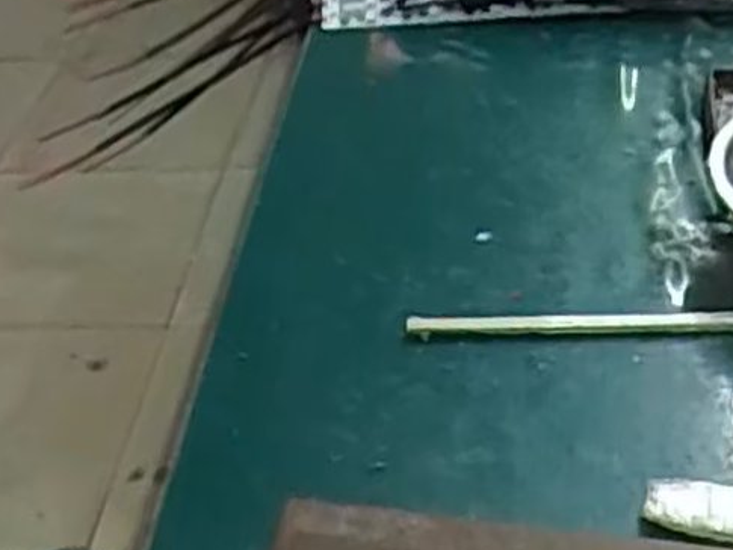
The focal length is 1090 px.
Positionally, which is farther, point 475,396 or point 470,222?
point 470,222

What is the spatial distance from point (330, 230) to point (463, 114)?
87 millimetres

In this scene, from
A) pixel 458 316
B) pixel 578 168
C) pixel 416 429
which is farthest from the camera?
pixel 578 168

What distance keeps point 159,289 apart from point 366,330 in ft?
3.66

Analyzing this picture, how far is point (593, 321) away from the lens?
409 millimetres

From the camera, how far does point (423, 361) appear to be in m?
0.41

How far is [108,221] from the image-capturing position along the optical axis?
5.286 feet

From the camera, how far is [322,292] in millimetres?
448

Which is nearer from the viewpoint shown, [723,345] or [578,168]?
[723,345]

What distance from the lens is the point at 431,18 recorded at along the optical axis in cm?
59.9

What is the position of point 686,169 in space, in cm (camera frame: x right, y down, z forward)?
(14.5, -4.8, 48.5)

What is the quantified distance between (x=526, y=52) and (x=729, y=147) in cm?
16.9

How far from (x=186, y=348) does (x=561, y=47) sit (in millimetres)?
860

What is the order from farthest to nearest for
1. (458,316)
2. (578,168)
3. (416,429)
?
(578,168) > (458,316) > (416,429)

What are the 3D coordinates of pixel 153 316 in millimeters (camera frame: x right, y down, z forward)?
(-278, 56, 1471)

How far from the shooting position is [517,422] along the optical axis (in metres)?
0.38

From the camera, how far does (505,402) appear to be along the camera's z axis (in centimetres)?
38.6

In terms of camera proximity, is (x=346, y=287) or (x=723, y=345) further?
(x=346, y=287)

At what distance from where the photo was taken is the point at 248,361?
1.370 feet

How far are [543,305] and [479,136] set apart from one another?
12.0 cm

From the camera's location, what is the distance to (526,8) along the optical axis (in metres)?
0.61

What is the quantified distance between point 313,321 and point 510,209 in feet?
0.33

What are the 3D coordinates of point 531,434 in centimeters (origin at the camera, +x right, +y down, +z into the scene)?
(5.7, 5.5, 37.0)
